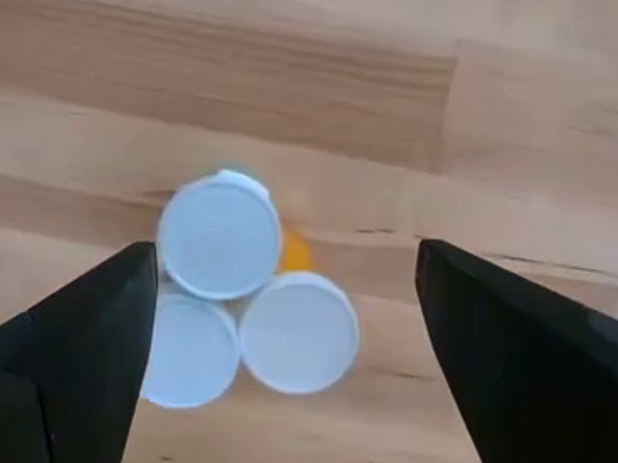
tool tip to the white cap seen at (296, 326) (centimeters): 1.9
